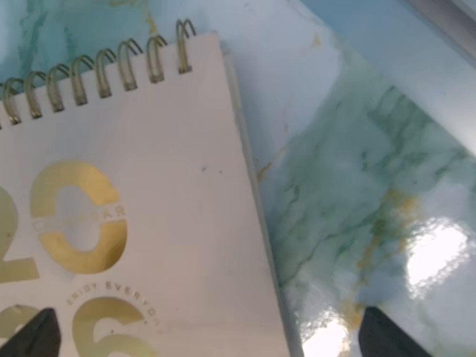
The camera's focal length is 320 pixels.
**Question:** For alignment with the beige calendar at (63,190), would you move the gripper left or right?
a: right
b: left
**Answer:** b

**Question:** Is the gripper going to be short of the beige calendar at (63,190) even after moving 5 cm in the direction it points?
a: Yes
b: No
**Answer:** b

**Question:** How far above or below the gripper's pointing line is the beige calendar at (63,190) in the wrist camera image?
a: down 3.2 cm
b: up 3.2 cm
**Answer:** b

